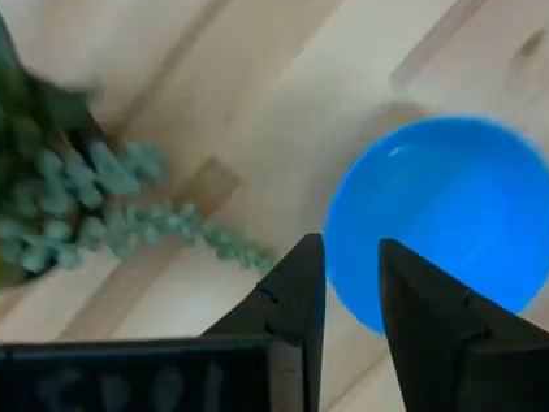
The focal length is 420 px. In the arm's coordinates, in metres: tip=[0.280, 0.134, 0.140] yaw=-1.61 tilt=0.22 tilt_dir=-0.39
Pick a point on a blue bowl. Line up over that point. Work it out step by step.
Blue bowl: at (449, 189)
Where the gripper would land: (317, 177)
Gap right in the image ≈ 0.079 m
Gap up in the image ≈ -0.006 m
Image right, in the arm's axes = (cos(yaw), sin(yaw)) = (cos(-1.61), sin(-1.61)) = (-0.039, -0.999)
Image up, in the arm's axes = (-sin(yaw), cos(yaw)) = (0.999, -0.039)
Move = gap right × image right + gap up × image up = 0.079 × (-0.039, -0.999) + (-0.006) × (0.999, -0.039) = (-0.009, -0.079) m
Target = tip + move = (0.280, 0.134) + (-0.009, -0.079) = (0.271, 0.055) m
Length of the move = √((-0.009)² + (-0.079)²) = 0.080 m
Lined up before the move (within 0.02 m)? 0.080 ≥ 0.02, so no
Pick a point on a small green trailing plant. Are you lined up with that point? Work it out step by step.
Small green trailing plant: at (21, 190)
Where the gripper would land: (317, 177)
Gap right in the image ≈ -0.121 m
Gap up in the image ≈ 0.008 m (measured in the arm's xy plane; from this camera angle, the point appears below the landing spot)
Image right, in the arm's axes = (cos(yaw), sin(yaw)) = (cos(-1.61), sin(-1.61)) = (-0.039, -0.999)
Image up, in the arm's axes = (-sin(yaw), cos(yaw)) = (0.999, -0.039)
Move = gap right × image right + gap up × image up = -0.121 × (-0.039, -0.999) + 0.008 × (0.999, -0.039) = (0.013, 0.121) m
Target = tip + move = (0.280, 0.134) + (0.013, 0.121) = (0.293, 0.255) m
Length of the move = √(0.013² + 0.121²) = 0.122 m
Lined up (within 0.02 m)? 0.122 ≥ 0.02, so no
